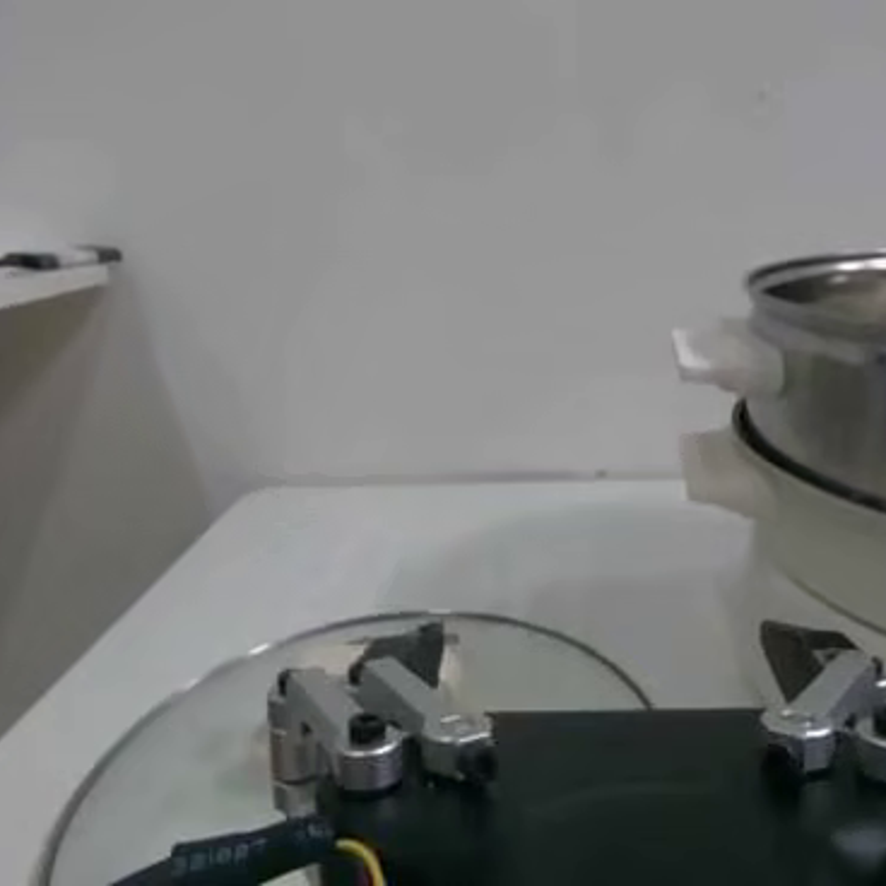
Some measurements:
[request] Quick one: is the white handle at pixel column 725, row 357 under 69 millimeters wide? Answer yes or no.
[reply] Yes
